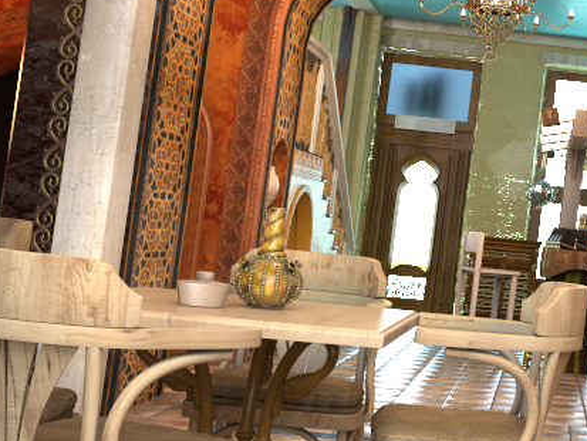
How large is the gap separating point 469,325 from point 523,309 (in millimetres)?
207

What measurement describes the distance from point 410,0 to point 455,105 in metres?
2.24

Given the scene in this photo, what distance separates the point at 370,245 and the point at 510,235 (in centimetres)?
214

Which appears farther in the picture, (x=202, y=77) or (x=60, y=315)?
(x=202, y=77)

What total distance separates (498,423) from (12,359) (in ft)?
5.53

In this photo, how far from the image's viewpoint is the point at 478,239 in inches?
495

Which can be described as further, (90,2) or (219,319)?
(90,2)

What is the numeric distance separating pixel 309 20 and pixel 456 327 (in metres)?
7.78

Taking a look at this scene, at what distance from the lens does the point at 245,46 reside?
1112cm

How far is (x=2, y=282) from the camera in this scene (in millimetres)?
3276

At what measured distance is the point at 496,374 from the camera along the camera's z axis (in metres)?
11.5

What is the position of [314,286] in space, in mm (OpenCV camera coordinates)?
(113, 286, 5432)

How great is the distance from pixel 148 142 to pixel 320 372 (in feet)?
13.9

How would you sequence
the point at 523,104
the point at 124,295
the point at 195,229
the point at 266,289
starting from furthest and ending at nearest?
the point at 523,104 > the point at 195,229 > the point at 266,289 > the point at 124,295

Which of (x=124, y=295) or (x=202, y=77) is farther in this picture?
(x=202, y=77)

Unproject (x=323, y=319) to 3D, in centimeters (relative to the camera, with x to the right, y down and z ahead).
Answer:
(11, 31, 398)

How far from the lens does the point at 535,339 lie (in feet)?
12.7

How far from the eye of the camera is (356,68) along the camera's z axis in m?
18.2

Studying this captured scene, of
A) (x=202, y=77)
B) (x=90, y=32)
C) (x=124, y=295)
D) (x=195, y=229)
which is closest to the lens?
(x=124, y=295)

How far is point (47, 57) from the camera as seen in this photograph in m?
8.07

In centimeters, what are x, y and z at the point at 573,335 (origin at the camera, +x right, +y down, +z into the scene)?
(93, 39, 399)

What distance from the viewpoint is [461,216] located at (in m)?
18.6

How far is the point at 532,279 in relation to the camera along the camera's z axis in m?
17.7
